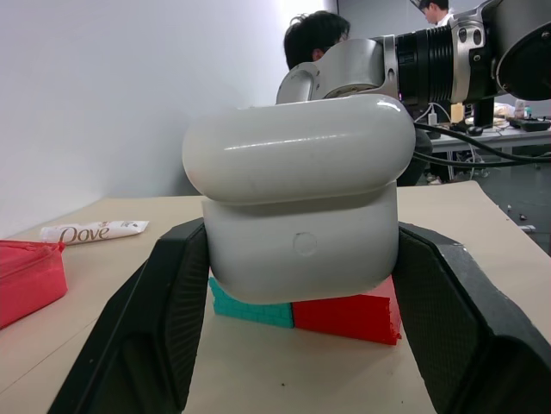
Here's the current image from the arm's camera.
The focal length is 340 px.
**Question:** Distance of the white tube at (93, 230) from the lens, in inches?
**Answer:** It's about 22.8 inches away.

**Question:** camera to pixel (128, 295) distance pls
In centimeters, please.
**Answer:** I'd estimate 6.5 centimeters.

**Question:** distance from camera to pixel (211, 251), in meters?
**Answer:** That's 0.088 meters.

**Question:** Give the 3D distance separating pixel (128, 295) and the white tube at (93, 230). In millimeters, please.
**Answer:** Estimated: 587 millimeters.

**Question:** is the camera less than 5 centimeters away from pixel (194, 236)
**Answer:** No.

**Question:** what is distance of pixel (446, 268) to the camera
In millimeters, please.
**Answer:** I'd estimate 67 millimeters.

